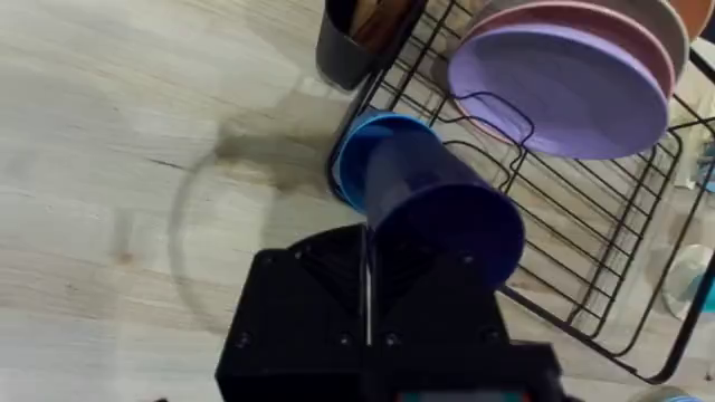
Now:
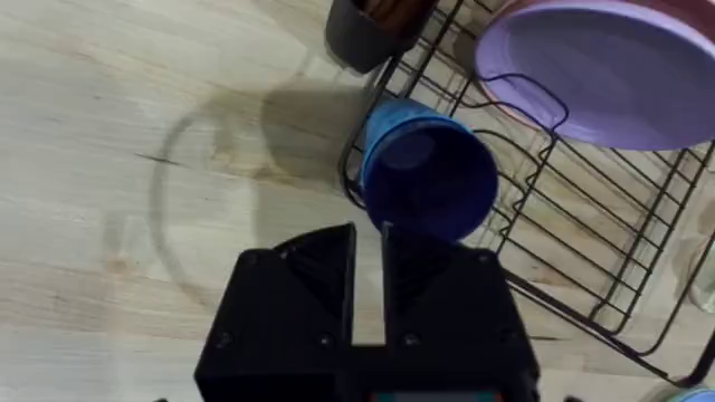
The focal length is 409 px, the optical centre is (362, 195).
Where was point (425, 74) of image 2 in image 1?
[405, 93]
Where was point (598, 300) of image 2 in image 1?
[574, 306]
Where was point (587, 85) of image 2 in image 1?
[547, 101]
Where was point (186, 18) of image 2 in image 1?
[195, 42]
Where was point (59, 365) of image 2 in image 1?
[67, 351]
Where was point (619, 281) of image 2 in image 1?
[594, 288]
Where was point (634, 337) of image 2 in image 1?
[608, 340]
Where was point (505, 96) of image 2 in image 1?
[476, 112]
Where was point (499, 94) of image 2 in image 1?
[471, 110]
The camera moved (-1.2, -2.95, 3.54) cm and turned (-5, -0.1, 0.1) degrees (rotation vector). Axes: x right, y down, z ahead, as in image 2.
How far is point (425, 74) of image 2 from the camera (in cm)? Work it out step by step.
In image 1: (405, 93)
Lens distortion: small
Without the rotation = (405, 93) rotated by (5, 0.1, -0.1) degrees = (407, 54)
Parallax in y = 54 - 74 = -20 px
Pixels from centre = 54 - 195 = -141 px
Depth = (focal length * move down - pixels from centre * move ahead) / parallax = (409 * (-2.95) - (-141) * 3.54) / (-20) = (-1206.55 - (-499.14)) / (-20) = -707.41 / (-20) = 35.4 cm
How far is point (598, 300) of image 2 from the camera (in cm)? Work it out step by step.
In image 1: (574, 306)
Lens distortion: small
Without the rotation = (574, 306) rotated by (5, 0.1, -0.1) degrees = (571, 268)
Parallax in y = 268 - 300 = -32 px
Pixels from centre = 268 - 195 = 73 px
Depth = (focal length * move down - pixels from centre * move ahead) / parallax = (409 * (-2.95) - 73 * 3.54) / (-32) = (-1206.55 - 258.42) / (-32) = -1464.97 / (-32) = 45.8 cm
